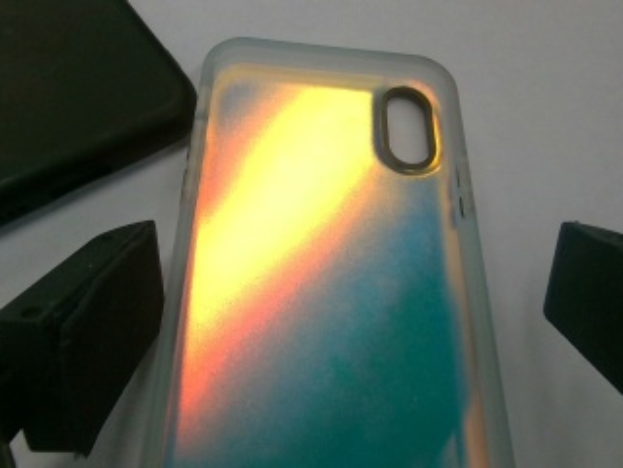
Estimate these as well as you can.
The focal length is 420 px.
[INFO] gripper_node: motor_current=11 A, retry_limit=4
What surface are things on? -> They are lying on a plain, pale grey or white surface.
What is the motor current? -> The motor current is 11 A.
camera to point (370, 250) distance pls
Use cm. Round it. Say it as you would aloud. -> eleven centimetres
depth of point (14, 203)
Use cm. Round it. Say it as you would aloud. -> ten centimetres
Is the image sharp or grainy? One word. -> Grainy
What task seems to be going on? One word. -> Grasping
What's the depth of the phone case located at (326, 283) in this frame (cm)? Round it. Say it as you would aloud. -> ten centimetres
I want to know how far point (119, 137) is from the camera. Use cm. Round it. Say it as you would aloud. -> ten centimetres
